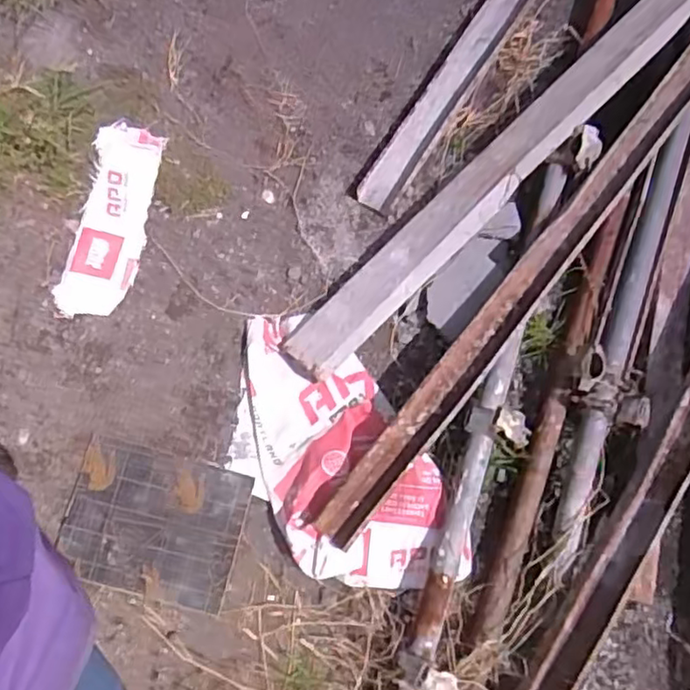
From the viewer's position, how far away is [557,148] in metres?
1.33

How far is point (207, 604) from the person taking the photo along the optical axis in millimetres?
1144

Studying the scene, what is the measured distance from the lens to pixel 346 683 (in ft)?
3.76

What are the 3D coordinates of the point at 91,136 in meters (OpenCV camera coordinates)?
(-0.534, -0.436, 1.341)

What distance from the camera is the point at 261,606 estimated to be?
116.6 centimetres

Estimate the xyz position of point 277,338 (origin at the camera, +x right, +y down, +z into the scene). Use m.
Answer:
(-0.135, -0.011, 1.288)

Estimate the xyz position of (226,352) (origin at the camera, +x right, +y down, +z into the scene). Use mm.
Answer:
(-234, 16, 1272)

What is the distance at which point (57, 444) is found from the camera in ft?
3.85

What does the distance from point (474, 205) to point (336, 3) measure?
60.7 centimetres

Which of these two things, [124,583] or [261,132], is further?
[261,132]

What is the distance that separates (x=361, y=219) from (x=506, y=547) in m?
0.70

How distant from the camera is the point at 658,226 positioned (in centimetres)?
137.6

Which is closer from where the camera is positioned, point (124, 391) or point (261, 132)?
point (124, 391)

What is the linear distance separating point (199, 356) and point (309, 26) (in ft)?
2.55

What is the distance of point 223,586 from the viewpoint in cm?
115.7

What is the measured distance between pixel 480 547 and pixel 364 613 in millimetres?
251

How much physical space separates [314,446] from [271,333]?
244 mm

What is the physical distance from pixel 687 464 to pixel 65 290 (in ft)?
3.99

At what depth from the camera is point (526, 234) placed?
1330mm

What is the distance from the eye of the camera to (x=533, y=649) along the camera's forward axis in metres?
1.15
